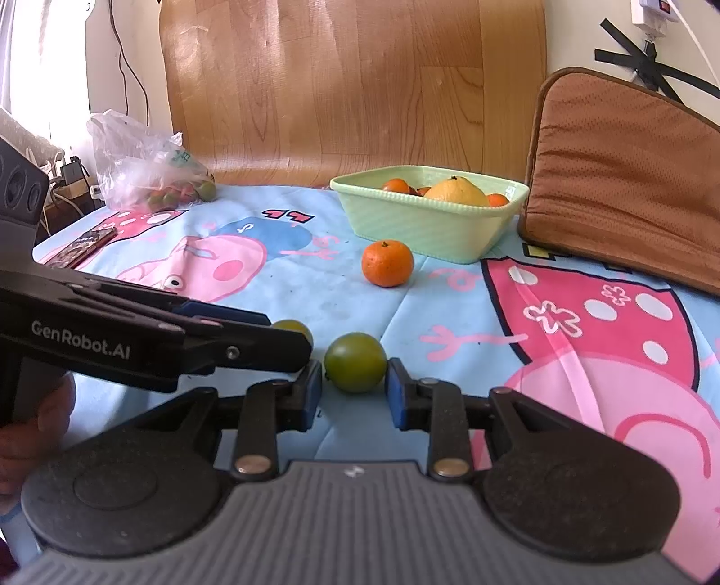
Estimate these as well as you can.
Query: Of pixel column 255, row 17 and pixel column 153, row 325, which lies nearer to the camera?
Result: pixel column 153, row 325
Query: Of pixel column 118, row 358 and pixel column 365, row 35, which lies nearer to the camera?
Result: pixel column 118, row 358
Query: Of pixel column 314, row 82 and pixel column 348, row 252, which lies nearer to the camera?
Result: pixel column 348, row 252
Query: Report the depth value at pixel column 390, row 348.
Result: around 19.0 centimeters
